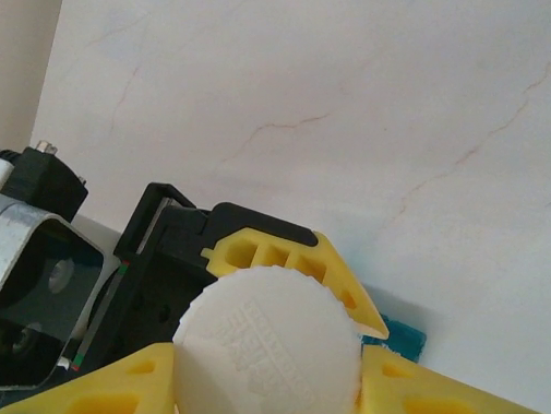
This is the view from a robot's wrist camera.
Operator: Farther one, the ribbed cap at x=266, y=376 or the spot at pixel x=74, y=128?
Robot: the spot at pixel x=74, y=128
Operator: Distance between the ribbed cap at x=266, y=376 and the spot at pixel x=467, y=290 please
A rough figure will do. Say it as you would aloud.
Robot: two hundred fifty-four millimetres
Operator: Which would the camera see as farther away: the spot at pixel x=276, y=60 or the spot at pixel x=467, y=290?
Robot: the spot at pixel x=276, y=60
Operator: which one is more distant the spot at pixel x=546, y=312 or the spot at pixel x=420, y=401
Robot: the spot at pixel x=546, y=312
Operator: what's the real distance the spot at pixel x=546, y=312 to the spot at pixel x=420, y=401
A rough figure will do. Say it as you would aloud.
Robot: two hundred fifty-three millimetres
Operator: How far does the spot at pixel x=501, y=392 lie from the point of view of this shot? A rough figure will do. Say it as you would aloud.
Robot: two hundred seventy-seven millimetres
